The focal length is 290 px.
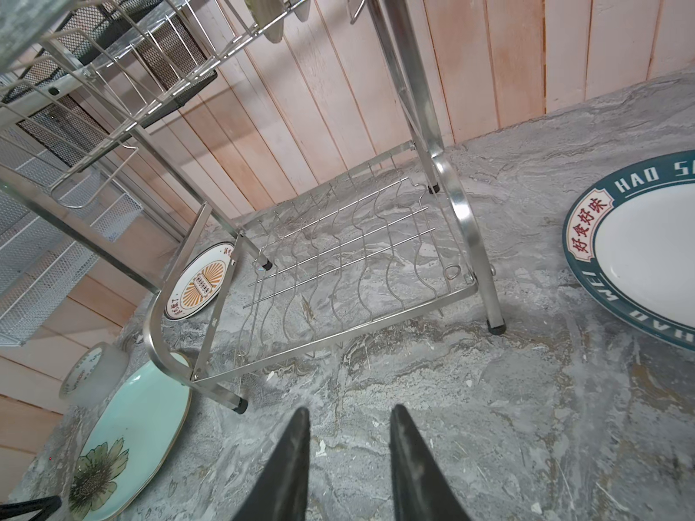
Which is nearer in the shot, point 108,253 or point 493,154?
point 108,253

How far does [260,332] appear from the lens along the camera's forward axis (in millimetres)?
434

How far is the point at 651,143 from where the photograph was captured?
32.2 cm

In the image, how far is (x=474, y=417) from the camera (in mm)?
247

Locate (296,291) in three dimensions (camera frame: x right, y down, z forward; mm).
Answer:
(-80, 44, 451)

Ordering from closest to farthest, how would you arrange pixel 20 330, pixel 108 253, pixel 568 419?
1. pixel 568 419
2. pixel 108 253
3. pixel 20 330

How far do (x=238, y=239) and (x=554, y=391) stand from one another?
1.418 feet

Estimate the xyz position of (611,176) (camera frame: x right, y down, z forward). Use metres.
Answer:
(0.270, -0.081, 0.295)

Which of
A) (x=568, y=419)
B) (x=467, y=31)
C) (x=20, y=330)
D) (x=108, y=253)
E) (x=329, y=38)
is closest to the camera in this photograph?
(x=568, y=419)

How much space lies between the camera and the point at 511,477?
21.4 centimetres

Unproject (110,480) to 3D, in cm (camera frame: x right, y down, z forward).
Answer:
(-31.0, 27.0, 38.4)

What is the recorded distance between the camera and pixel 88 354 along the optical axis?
1.825 feet

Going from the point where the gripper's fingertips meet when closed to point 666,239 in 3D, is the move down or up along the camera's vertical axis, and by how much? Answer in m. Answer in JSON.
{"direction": "up", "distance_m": 0.067}

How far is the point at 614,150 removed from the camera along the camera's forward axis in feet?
1.112

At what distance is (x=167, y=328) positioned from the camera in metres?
0.567

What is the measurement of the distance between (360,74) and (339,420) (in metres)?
0.475

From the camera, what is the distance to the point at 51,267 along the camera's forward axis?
21.44 inches

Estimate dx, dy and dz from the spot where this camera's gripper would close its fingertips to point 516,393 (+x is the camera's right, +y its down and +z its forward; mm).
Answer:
(141, 55, 148)

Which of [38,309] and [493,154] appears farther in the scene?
[38,309]

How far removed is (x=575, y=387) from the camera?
22.8 cm

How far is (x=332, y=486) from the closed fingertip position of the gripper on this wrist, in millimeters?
222

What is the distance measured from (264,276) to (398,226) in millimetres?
248

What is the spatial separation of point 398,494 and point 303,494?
0.029 metres

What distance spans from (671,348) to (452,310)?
16.2cm

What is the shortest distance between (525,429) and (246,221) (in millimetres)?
638

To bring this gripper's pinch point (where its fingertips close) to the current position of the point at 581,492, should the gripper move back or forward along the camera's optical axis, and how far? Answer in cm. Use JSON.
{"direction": "forward", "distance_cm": 9.9}

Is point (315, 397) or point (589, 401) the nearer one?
point (589, 401)
